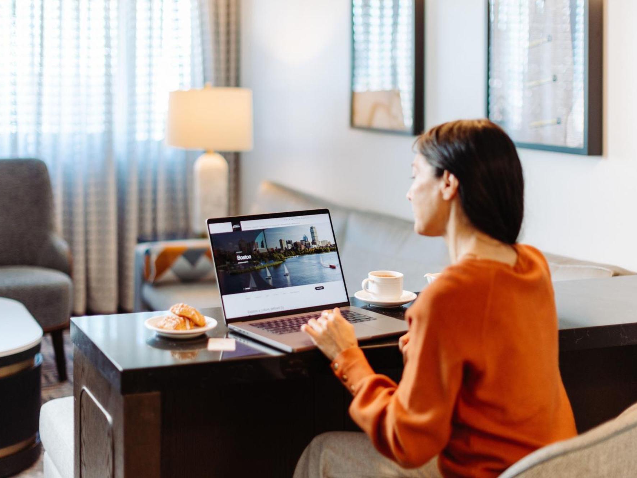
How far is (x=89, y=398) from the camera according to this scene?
1560 millimetres

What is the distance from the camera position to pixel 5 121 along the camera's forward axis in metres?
4.60

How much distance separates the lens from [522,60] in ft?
8.75

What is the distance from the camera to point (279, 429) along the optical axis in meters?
1.64

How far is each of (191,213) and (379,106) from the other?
6.53 ft

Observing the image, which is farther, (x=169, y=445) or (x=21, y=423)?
(x=21, y=423)

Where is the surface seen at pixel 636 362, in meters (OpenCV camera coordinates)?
(0.68, 0.26, 1.75)

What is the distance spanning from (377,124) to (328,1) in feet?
2.75

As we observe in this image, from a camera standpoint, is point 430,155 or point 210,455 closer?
point 430,155

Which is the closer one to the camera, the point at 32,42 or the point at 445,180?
the point at 445,180

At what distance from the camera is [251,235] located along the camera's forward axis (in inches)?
63.9

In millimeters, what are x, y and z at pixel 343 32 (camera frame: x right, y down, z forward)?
(119, -990, 3929)

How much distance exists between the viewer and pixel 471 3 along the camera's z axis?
2.95 m

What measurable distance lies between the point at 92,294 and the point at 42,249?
826 mm

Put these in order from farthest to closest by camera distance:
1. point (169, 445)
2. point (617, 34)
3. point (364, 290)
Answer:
1. point (617, 34)
2. point (364, 290)
3. point (169, 445)

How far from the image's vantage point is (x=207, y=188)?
4.46 metres

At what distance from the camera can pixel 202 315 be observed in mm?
1620

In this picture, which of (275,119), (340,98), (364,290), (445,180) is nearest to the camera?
(445,180)

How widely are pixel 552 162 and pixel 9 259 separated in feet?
9.22

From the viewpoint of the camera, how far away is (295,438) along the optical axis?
1.66 meters

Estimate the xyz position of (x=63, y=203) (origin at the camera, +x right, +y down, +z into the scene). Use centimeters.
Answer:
(-150, -21, 483)

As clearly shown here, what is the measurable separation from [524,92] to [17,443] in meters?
1.99

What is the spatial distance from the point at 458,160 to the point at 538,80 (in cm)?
148
